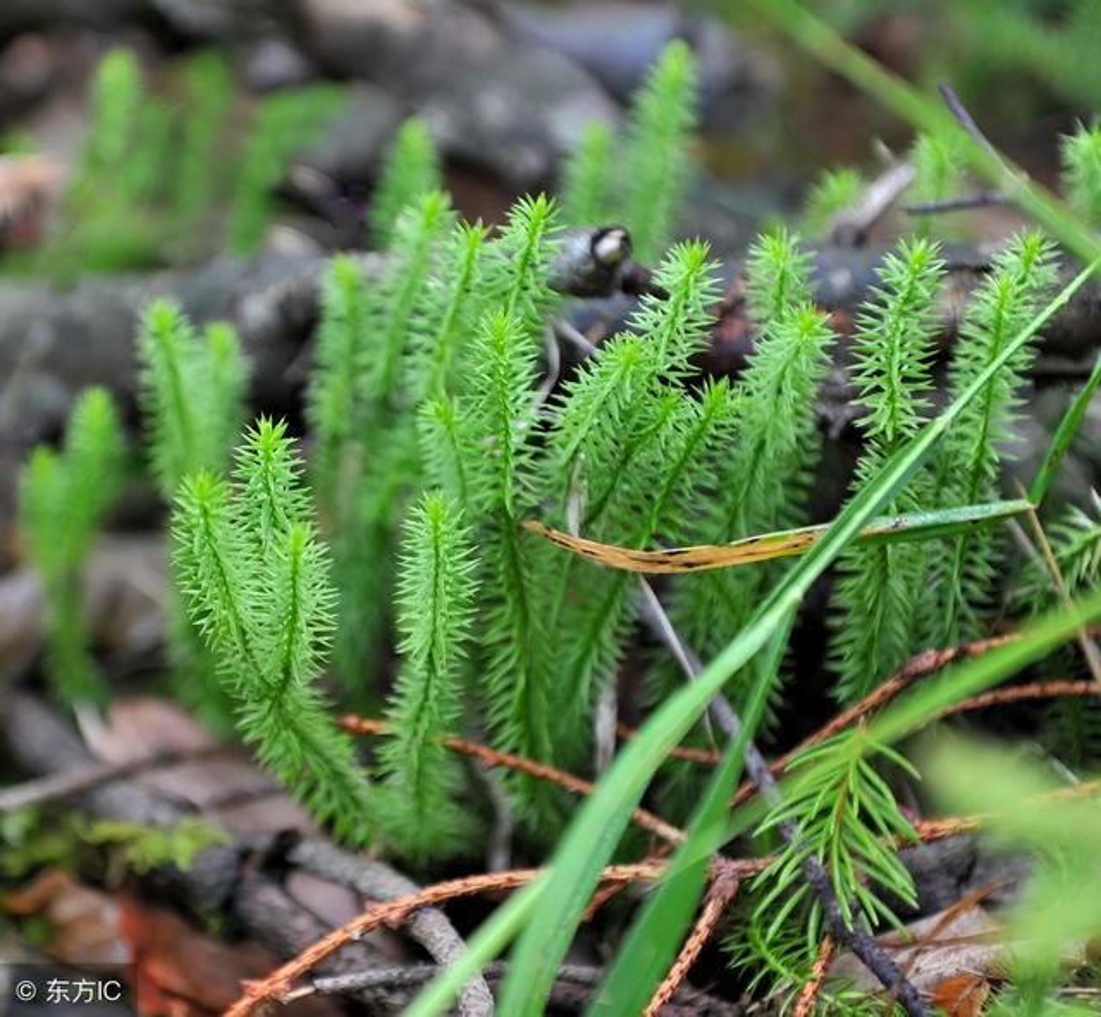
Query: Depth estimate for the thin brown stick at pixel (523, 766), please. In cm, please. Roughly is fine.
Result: 40cm
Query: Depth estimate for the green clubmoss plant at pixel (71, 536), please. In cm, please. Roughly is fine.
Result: 47cm
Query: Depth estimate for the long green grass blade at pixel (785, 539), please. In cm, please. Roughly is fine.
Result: 37cm
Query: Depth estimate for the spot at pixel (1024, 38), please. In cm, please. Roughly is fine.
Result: 68cm
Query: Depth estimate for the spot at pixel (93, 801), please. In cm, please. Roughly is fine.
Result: 45cm
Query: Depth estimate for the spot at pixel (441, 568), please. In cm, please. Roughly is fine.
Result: 36cm
